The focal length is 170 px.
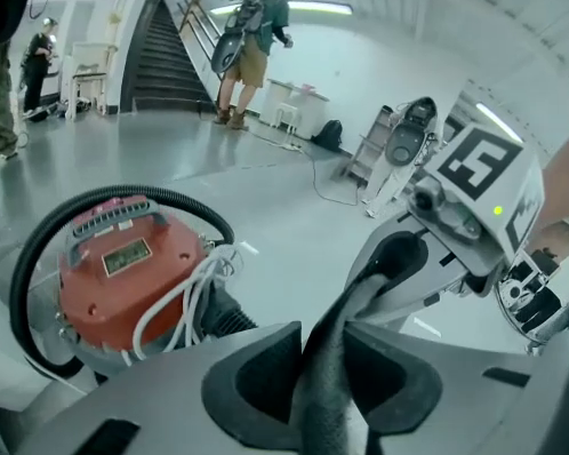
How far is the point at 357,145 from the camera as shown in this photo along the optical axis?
2.65 m

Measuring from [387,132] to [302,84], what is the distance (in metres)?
1.78

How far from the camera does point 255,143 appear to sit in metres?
1.39

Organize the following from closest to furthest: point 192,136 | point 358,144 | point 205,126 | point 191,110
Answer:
point 192,136
point 205,126
point 191,110
point 358,144

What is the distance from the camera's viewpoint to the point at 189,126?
1300 mm

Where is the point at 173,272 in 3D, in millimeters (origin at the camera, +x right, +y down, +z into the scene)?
(-129, 49, 182)

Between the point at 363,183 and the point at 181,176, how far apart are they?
2761 millimetres

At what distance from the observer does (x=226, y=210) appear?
0.92 m

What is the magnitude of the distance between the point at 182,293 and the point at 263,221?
34.68 inches

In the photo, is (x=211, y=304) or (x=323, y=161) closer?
(x=211, y=304)

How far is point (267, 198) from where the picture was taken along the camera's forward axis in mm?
1242

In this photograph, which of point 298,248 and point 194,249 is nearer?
point 194,249

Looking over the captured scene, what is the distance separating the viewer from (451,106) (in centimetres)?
162.6

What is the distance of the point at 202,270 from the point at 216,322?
0.07 m

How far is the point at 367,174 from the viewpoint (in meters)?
2.60

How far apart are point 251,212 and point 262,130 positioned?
145.7 cm

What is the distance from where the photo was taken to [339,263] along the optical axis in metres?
0.95

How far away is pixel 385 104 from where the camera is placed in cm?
215.7

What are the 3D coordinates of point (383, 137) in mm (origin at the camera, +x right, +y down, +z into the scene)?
(1481, -1440, 2267)

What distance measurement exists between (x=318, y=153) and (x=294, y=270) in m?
1.63

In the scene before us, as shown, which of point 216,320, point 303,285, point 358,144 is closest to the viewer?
point 216,320

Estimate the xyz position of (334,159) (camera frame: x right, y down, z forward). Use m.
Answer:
(0.602, -0.866, 2.044)

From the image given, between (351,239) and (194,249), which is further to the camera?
(351,239)
